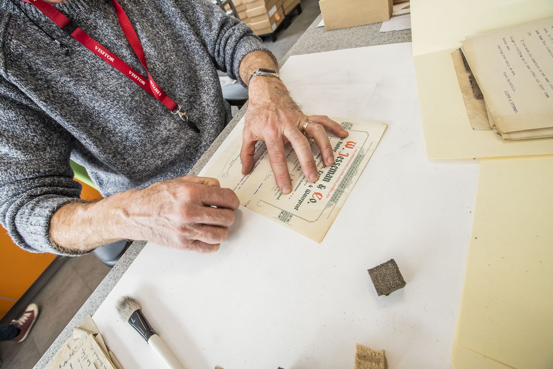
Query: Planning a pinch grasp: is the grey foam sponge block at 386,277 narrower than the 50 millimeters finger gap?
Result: Yes.
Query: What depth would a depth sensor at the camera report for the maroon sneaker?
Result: 1209 millimeters.
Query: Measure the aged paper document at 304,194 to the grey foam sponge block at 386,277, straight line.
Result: 155 millimeters.
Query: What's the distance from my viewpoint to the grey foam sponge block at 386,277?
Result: 328 millimeters.
